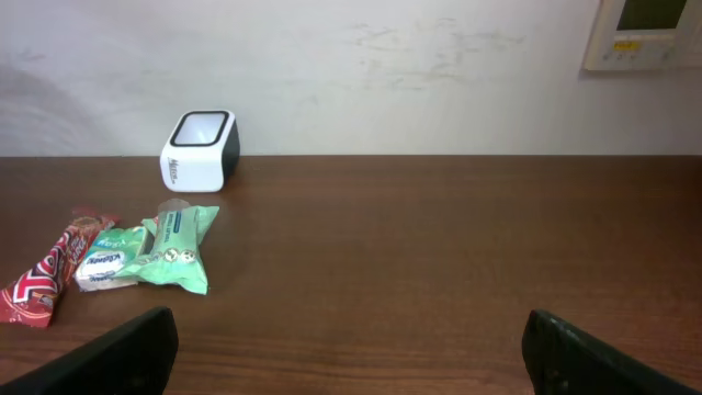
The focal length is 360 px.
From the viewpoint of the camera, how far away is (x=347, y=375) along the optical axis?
10.48 inches

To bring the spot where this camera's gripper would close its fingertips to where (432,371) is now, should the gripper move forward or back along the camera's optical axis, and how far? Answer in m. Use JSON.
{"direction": "forward", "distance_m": 0.173}

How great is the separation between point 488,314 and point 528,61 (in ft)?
1.415

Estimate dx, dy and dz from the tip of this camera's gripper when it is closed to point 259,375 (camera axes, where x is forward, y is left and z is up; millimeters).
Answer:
(173, 67, -101)

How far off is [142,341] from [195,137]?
49.7 centimetres

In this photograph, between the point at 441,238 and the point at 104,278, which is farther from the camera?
the point at 441,238

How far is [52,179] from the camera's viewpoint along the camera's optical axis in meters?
0.576

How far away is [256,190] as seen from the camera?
0.528 metres

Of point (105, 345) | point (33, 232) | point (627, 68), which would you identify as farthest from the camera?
point (627, 68)

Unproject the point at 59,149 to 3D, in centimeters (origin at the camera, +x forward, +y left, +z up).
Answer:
(65.8, 53.8, 8.7)

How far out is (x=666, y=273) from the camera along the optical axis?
1.178 feet

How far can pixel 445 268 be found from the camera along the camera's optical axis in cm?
37.1

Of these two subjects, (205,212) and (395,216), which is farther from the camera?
(395,216)

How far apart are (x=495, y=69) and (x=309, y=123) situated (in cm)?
31.6

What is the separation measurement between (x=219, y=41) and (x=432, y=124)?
37.2 centimetres

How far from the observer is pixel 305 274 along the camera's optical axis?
366 mm

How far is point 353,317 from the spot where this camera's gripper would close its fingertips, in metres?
0.232

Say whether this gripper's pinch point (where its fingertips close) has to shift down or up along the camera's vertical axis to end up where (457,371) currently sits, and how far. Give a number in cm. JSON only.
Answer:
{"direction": "down", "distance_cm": 9.8}

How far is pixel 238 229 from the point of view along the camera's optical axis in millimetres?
439

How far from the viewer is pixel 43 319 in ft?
1.010

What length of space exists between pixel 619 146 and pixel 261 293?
2.146 ft

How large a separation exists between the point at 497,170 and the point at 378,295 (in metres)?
0.350

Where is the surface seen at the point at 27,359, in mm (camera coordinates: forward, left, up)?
(283, 256, -131)

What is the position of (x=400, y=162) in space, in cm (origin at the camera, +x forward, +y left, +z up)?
(60.9, -9.1, 5.7)

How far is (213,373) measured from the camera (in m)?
0.269

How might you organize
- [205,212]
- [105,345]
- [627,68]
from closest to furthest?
[105,345] < [205,212] < [627,68]

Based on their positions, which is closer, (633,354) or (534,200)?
(633,354)
